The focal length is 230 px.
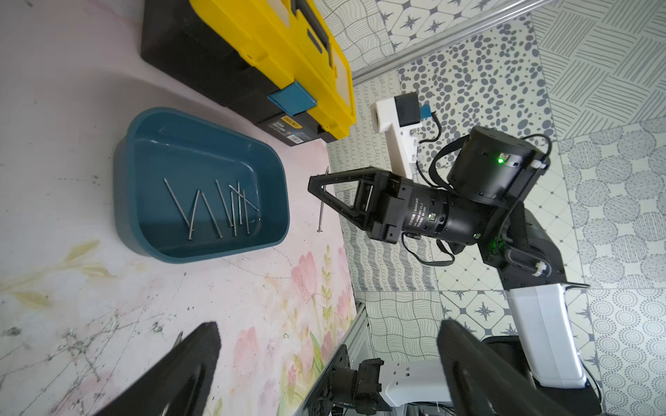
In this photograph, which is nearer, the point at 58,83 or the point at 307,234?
the point at 58,83

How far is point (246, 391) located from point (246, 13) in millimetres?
487

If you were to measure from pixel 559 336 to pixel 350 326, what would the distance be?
544 mm

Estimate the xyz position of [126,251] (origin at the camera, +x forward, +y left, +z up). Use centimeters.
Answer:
(26.1, 22.6, -5.1)

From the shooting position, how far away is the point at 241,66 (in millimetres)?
311

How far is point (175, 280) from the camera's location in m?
0.30

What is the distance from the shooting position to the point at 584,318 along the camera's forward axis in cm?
59.2

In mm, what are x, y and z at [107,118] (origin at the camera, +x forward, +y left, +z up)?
(265, 251, 90)

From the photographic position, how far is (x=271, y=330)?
0.44m

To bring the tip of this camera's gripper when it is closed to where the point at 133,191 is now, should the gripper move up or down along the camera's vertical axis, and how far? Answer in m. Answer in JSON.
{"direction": "up", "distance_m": 0.061}

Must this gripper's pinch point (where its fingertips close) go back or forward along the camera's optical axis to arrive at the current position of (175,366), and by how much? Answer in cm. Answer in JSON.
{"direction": "back", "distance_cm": 2.3}

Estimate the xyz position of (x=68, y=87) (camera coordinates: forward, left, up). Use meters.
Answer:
(0.239, 0.267, 0.111)

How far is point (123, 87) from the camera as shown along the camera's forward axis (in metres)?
0.28

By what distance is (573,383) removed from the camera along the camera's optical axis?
0.29m

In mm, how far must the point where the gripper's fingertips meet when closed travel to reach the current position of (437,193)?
219

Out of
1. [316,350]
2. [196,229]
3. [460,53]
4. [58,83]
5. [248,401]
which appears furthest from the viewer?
[460,53]

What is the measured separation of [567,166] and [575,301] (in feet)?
1.06

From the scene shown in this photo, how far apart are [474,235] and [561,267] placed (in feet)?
0.30

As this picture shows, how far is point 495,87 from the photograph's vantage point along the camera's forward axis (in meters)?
0.64

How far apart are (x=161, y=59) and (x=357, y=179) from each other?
0.953 feet

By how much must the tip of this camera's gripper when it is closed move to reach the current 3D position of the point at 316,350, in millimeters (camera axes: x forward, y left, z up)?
(455, 28, -276)

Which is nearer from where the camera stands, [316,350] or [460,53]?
[316,350]

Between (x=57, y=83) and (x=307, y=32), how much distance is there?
0.30 meters

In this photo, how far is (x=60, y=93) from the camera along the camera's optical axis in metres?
0.23

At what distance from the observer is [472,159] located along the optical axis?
237 millimetres

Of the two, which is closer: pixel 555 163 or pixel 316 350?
pixel 316 350

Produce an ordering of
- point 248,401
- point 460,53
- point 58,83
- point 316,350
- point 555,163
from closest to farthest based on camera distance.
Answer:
point 58,83 → point 248,401 → point 316,350 → point 555,163 → point 460,53
